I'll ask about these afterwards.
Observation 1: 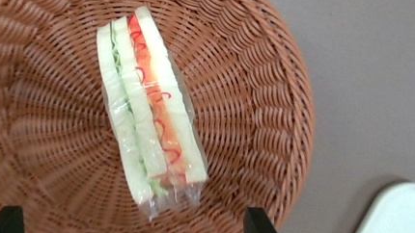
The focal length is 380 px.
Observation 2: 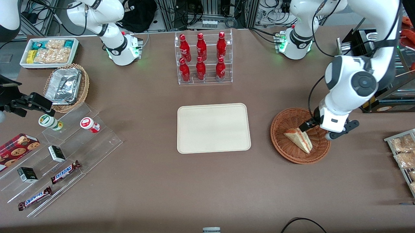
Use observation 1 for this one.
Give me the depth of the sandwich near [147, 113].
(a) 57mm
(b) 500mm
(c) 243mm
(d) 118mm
c
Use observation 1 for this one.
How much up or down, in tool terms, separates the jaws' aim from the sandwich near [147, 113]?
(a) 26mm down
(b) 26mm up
b
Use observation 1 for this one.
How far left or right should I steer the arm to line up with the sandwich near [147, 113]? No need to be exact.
2mm to the right
